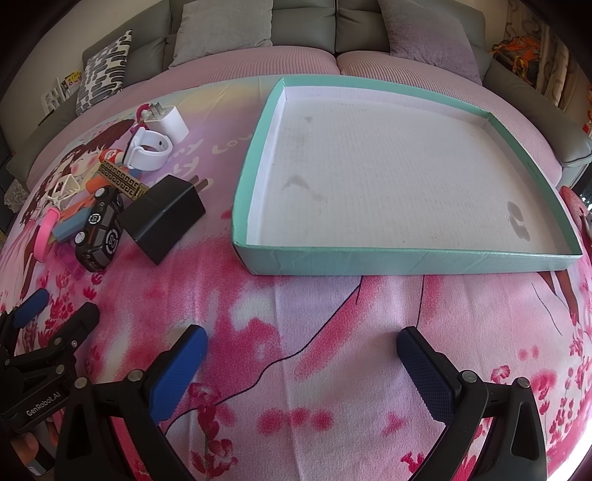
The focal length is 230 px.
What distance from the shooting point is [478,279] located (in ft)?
0.370

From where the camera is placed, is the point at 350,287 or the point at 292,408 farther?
the point at 350,287

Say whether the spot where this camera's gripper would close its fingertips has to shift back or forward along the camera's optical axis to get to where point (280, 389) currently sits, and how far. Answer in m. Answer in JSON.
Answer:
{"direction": "back", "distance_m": 0.037}

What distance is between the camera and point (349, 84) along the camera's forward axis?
20.1 centimetres

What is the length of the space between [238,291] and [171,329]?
44mm

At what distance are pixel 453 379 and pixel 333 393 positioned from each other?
0.175 feet

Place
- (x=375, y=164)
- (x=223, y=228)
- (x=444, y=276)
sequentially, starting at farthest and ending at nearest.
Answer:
(x=375, y=164) > (x=223, y=228) > (x=444, y=276)

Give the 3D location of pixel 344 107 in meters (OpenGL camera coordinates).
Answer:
(0.048, 0.170, -0.206)

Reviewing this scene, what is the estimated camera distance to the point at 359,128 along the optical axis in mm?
183

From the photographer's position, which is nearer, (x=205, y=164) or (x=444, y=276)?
(x=444, y=276)

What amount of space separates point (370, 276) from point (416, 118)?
0.698ft

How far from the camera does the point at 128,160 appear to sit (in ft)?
0.479

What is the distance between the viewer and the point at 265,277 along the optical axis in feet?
0.395

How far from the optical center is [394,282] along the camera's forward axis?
0.117m

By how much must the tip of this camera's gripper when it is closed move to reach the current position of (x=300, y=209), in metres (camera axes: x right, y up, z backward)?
(-0.001, 0.069, -0.011)

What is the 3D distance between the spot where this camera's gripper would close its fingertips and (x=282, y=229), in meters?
0.056

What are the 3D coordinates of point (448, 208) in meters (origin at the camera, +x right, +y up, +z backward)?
(0.107, 0.038, -0.136)

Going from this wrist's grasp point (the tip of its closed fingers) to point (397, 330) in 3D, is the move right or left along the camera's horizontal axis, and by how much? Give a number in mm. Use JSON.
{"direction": "right", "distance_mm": 48}

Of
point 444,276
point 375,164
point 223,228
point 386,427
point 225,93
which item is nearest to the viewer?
point 386,427

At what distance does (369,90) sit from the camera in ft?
0.668

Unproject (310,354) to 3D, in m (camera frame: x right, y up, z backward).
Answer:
(0.005, -0.044, -0.100)

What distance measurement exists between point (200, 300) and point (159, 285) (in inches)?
1.24

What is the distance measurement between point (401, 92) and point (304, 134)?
15.1 cm

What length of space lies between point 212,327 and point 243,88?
0.332 meters

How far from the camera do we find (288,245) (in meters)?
0.129

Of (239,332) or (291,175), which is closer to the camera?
(239,332)

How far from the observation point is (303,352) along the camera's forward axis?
0.101 m
